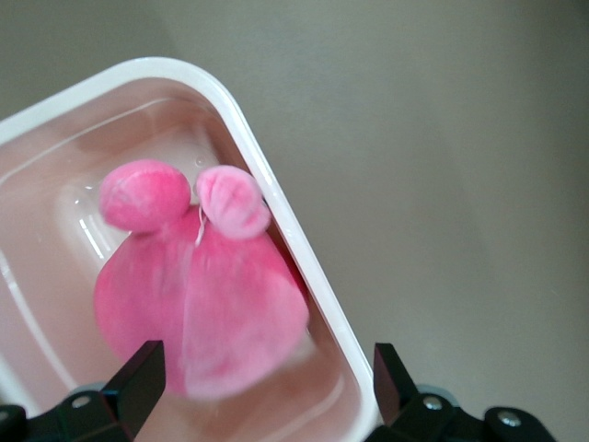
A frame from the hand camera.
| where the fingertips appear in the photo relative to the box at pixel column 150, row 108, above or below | below |
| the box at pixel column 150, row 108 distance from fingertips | 22.2 cm |
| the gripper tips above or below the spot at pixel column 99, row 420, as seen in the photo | above |
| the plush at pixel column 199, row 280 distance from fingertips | 8.9 cm |
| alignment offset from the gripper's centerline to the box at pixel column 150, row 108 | left: 10.6 cm, up: 13.7 cm |
